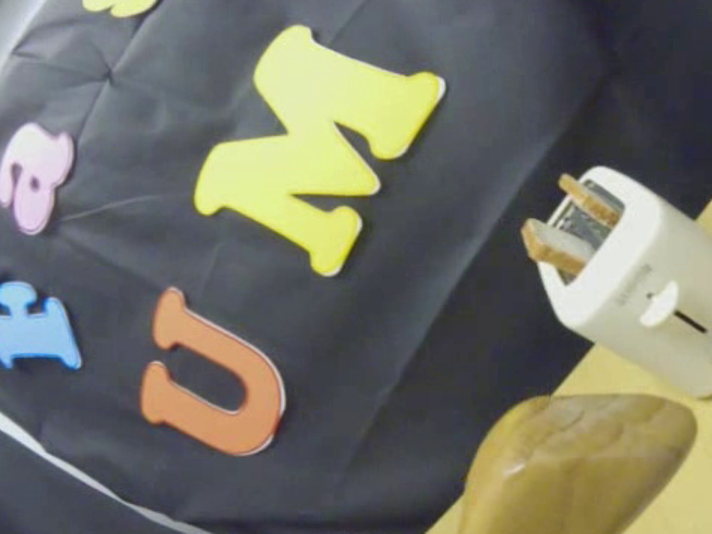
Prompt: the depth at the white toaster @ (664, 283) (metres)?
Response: 0.267

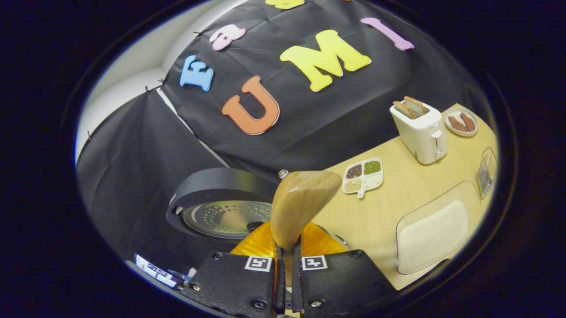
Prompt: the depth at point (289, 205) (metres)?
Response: 0.076

